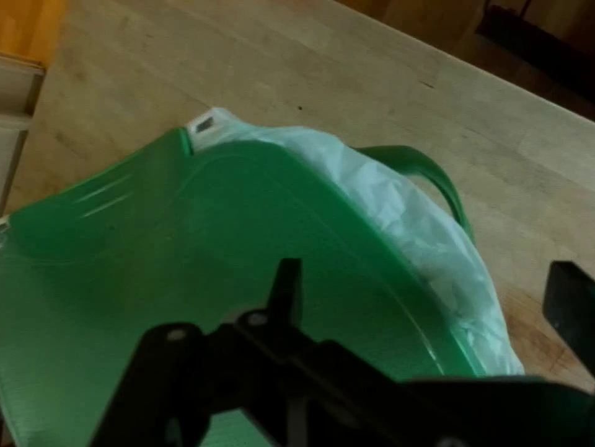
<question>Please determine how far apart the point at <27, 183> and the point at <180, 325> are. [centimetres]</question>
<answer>I'd say 55.6 centimetres.</answer>
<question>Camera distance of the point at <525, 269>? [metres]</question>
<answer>0.353 metres, roughly.</answer>
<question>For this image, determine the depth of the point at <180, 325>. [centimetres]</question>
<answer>Around 11.2 centimetres.</answer>
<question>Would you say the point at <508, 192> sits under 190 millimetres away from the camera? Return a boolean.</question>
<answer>False</answer>
